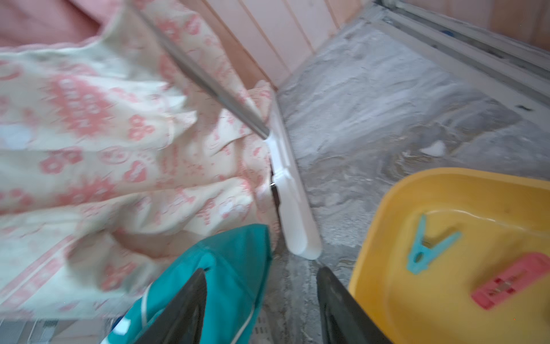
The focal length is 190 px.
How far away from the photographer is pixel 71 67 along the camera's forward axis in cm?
14.3

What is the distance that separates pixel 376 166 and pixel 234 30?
1.272ft

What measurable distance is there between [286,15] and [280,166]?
1.033ft

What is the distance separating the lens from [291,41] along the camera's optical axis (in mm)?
446

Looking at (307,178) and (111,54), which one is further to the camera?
(307,178)

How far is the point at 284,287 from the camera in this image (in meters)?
0.29

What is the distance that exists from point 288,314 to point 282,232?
0.11 m

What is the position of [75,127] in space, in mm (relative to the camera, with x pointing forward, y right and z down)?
(200, -196, -40)

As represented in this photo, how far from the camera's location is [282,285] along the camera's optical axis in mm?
290

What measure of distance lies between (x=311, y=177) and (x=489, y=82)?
9.25 inches

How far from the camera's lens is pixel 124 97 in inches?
8.60

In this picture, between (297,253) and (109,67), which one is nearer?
(109,67)

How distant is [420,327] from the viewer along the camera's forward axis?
17.8 centimetres

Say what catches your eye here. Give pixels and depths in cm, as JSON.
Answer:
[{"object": "yellow tub", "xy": [383, 238], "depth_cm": 19.2}]

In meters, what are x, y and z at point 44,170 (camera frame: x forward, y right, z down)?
(0.203, -0.233, 0.001)

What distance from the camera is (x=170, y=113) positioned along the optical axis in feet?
0.79

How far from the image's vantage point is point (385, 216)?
18.5cm

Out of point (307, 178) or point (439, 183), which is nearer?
point (439, 183)
